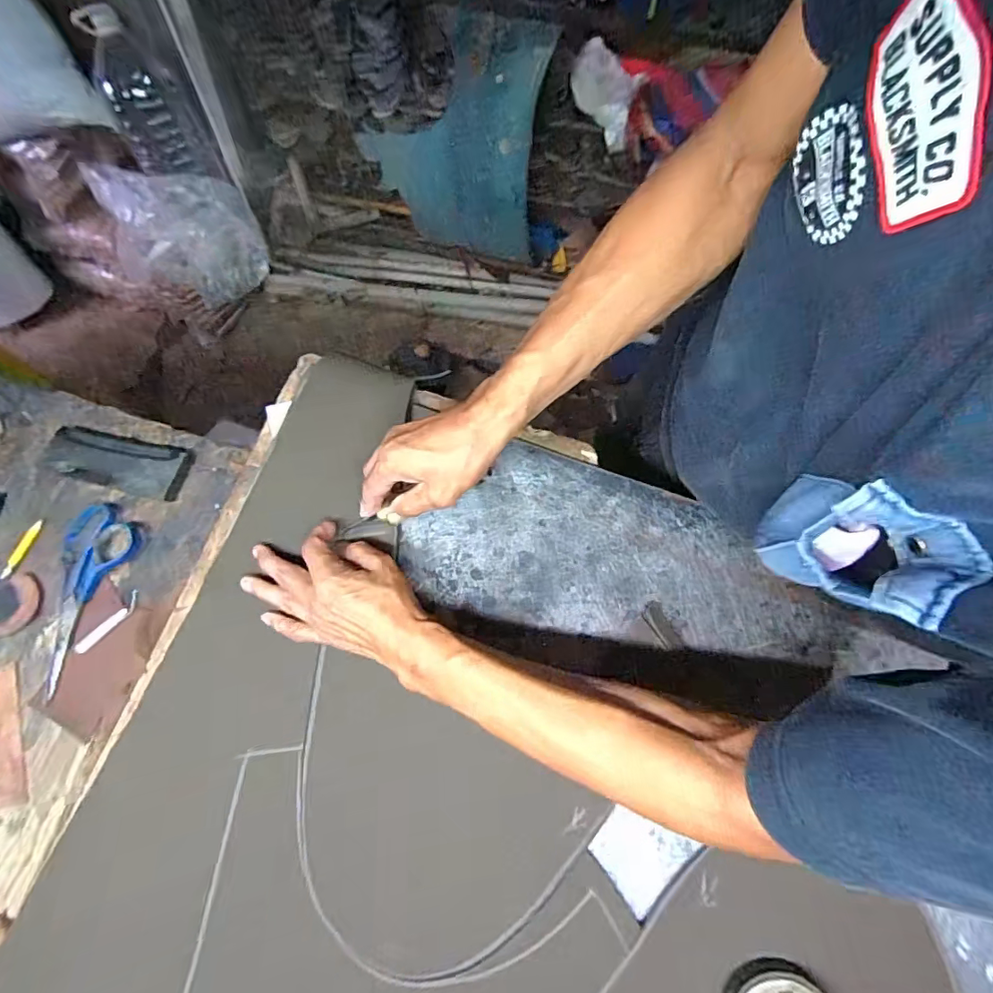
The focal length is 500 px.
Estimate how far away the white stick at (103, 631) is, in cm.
47.1
